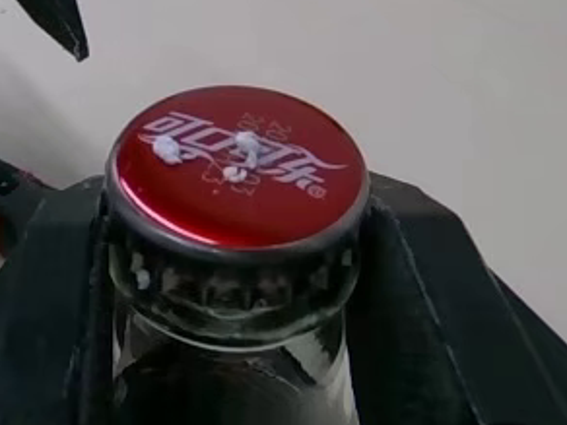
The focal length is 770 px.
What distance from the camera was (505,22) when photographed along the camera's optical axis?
1.378 feet

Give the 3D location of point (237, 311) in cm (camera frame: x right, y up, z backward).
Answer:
(-0.5, -0.9, -7.5)

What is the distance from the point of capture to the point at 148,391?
8.4 cm

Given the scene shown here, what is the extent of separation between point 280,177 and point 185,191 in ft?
0.03

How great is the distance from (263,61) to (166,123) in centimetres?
31.7

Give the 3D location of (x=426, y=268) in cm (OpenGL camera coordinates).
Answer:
(1.3, -0.5, -7.4)

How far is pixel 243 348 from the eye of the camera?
0.08m

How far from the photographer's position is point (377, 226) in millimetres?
83

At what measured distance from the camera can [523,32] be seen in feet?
1.36

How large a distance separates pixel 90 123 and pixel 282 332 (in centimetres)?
29.9

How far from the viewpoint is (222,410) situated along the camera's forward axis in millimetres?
83

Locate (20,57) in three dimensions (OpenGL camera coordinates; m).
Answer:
(-0.143, 0.084, -0.396)

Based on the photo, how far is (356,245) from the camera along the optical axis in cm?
7.9

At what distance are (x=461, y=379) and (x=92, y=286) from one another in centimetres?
3.2

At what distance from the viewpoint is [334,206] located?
0.08m

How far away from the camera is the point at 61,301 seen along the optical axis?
0.217ft

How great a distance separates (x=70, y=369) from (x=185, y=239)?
0.02 meters
